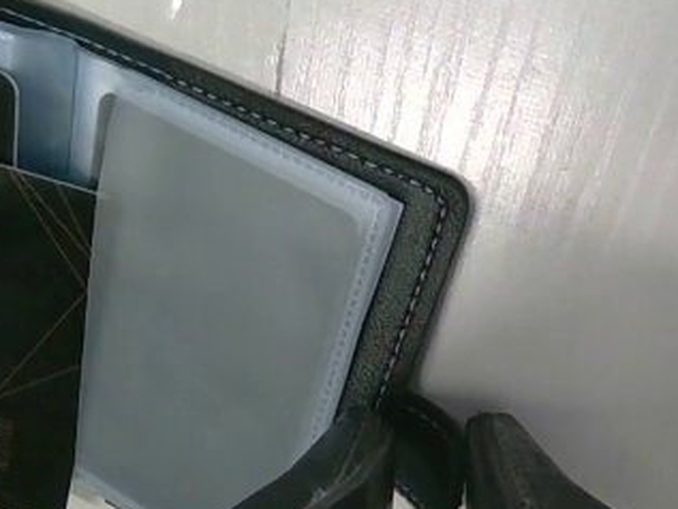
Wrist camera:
How far into the scene is point (122, 75), counting from the camera, in cm?

15.2 centimeters

Tell me if the holder at (223, 309) is beyond 8 centimeters from the camera.

yep

Distance, the holder at (223, 309) to point (75, 161), in cm?

3.8 centimeters

